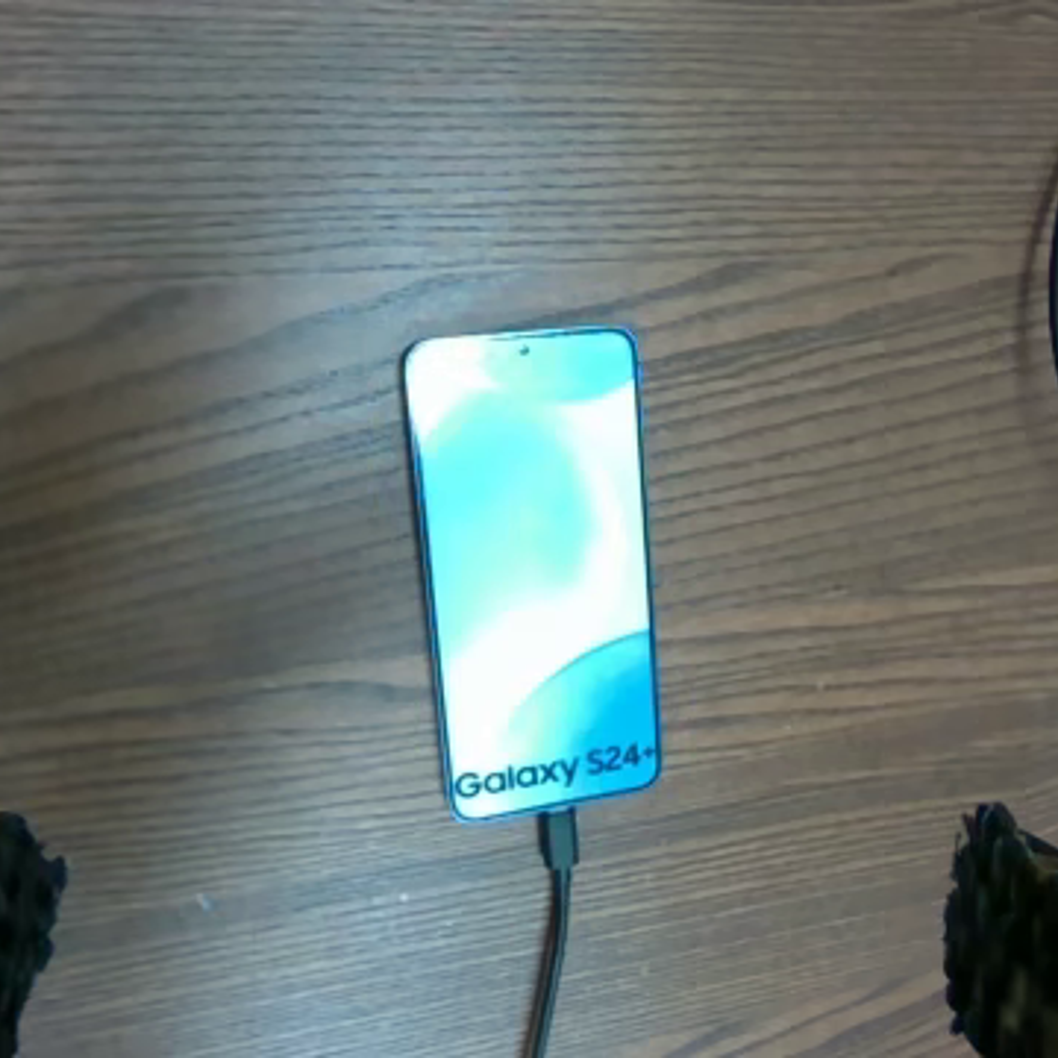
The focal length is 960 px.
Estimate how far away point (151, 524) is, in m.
0.29
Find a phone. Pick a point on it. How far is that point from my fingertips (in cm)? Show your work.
Where the fingertips would meet: pixel (501, 868), depth ≈ 9.5 cm
Phone: pixel (518, 398), depth ≈ 30.0 cm
Ahead = object depth - fingertip depth = 30.0 - 9.5 = 20.5 cm
Right of the fingertips ≈ 0.3 cm
Down from the fingertips ≈ -7.5 cm
Distance = √(ahead² + right² + down²) = √(20.5² + 0.3² + (-7.5)²) = 21.8 cm
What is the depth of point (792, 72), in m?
0.32
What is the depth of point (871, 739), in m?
0.36
